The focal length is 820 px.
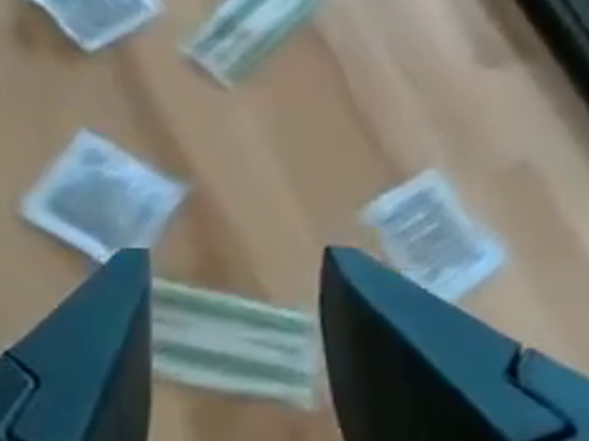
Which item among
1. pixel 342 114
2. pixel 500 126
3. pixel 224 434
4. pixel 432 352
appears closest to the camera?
pixel 432 352

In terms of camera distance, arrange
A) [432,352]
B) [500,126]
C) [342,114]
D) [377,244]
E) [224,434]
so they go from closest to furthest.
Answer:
[432,352], [224,434], [377,244], [342,114], [500,126]

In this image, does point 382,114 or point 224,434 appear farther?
point 382,114

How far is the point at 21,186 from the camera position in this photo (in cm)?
33.8

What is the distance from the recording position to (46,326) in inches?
3.13

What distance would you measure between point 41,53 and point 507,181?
237 mm

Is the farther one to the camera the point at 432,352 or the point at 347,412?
the point at 347,412

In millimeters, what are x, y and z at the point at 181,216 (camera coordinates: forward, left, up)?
(358, 50, 2)

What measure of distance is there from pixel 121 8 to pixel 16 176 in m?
0.107

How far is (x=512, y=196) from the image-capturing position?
42.1 cm

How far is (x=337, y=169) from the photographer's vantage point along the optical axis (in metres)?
0.394

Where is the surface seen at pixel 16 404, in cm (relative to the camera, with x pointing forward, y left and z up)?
(6.4, 2.2, -1.5)

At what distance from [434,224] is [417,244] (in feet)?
0.050

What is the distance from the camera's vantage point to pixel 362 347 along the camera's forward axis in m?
0.094

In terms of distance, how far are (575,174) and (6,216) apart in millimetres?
284

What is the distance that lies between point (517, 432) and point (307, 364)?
11.26 inches

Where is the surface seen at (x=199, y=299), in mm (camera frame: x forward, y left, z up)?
(344, 41, -33)

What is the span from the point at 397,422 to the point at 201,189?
0.943 ft

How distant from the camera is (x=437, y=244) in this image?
393mm

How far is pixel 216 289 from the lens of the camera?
34.9 cm

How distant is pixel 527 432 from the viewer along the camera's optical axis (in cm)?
6.6

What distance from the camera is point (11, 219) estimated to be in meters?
0.332
